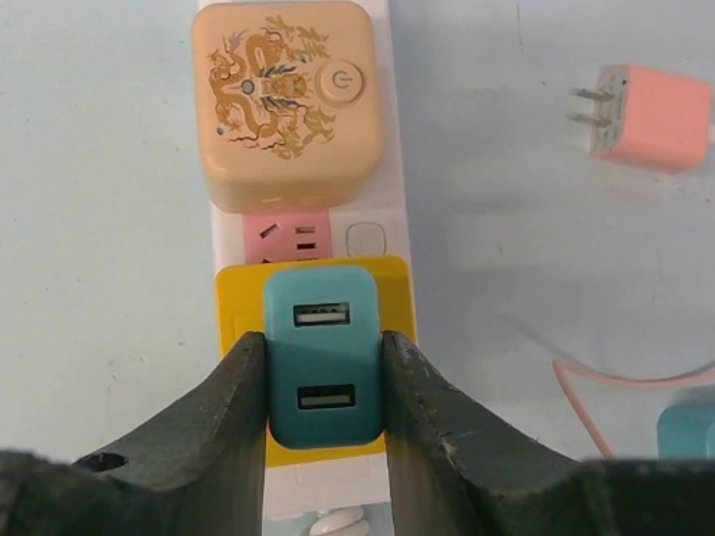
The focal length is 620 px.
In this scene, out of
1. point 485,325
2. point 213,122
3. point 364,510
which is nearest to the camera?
point 213,122

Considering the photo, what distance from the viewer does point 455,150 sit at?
29.2cm

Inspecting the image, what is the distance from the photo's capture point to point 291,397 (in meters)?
0.134

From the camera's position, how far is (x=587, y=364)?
0.297 m

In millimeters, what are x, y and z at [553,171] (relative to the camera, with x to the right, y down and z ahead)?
(93, -46, 301)

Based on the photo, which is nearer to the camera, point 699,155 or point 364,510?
point 364,510

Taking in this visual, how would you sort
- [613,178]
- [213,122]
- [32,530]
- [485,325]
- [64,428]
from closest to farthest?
[32,530] → [213,122] → [64,428] → [485,325] → [613,178]

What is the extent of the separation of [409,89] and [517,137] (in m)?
0.057

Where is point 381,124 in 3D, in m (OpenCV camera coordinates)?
(0.007, -0.044, 0.192)

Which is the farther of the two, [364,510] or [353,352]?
[364,510]

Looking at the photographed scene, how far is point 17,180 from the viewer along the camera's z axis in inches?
9.86

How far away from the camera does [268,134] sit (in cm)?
18.4

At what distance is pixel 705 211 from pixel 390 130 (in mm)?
174

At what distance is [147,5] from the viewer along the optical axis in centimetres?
26.8

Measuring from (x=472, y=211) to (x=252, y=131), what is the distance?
138 millimetres

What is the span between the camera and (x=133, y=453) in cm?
7.5

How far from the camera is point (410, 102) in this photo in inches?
11.37

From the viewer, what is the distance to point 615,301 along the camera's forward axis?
0.302m

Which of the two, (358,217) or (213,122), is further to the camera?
(358,217)

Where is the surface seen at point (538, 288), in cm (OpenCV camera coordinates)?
(8.5, 1.0, 29.4)

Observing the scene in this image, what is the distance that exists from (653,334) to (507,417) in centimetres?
8.5

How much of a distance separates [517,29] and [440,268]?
12.3cm

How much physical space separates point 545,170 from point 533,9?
0.080 metres
